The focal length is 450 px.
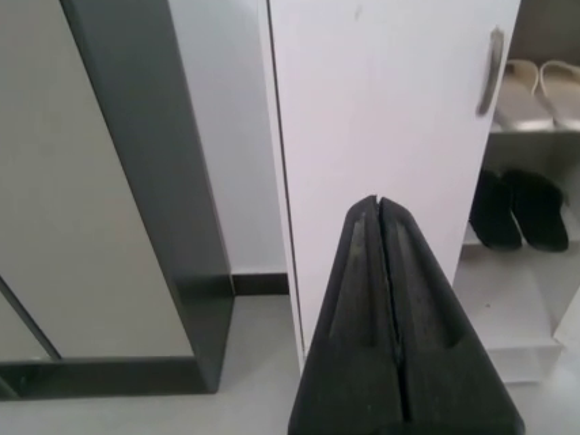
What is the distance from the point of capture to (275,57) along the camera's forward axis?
0.459 metres

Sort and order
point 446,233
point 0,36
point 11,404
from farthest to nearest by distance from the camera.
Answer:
point 11,404
point 446,233
point 0,36

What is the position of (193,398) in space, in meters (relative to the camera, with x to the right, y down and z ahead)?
(-0.184, 0.354, 0.873)

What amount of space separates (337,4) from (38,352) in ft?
2.442

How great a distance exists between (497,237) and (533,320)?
0.241 meters

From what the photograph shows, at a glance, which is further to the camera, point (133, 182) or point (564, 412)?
point (564, 412)

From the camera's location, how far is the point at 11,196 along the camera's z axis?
23.45 inches

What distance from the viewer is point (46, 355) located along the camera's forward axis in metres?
0.804

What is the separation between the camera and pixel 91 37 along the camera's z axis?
48.3 centimetres

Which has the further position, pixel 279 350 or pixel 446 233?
pixel 279 350

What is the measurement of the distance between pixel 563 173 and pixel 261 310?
2.266ft

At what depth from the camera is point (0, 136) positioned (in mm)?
544

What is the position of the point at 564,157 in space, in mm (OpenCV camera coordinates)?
(485, -108, 726)

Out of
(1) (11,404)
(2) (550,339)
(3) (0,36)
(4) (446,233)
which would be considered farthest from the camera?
(1) (11,404)

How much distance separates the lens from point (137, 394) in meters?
0.885

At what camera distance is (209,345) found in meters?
0.850

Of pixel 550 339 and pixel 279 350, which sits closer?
pixel 550 339

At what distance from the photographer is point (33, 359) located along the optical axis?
811 millimetres

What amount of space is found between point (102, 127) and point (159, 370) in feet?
1.598

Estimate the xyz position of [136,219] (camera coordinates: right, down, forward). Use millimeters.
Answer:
(-198, 3, 606)

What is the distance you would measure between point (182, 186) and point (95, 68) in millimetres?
280

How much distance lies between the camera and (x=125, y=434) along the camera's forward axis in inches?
32.79

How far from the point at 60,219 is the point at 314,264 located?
341 mm
